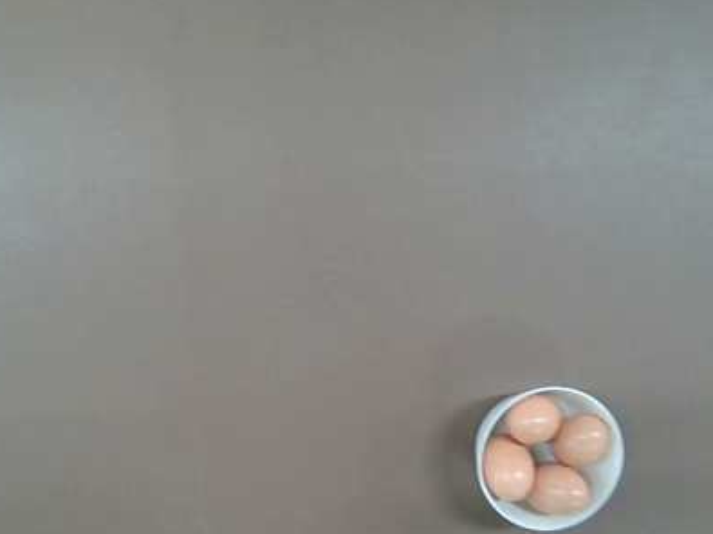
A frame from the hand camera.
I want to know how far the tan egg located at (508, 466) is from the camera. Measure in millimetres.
552 millimetres
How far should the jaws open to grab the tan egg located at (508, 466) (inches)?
1.5 inches
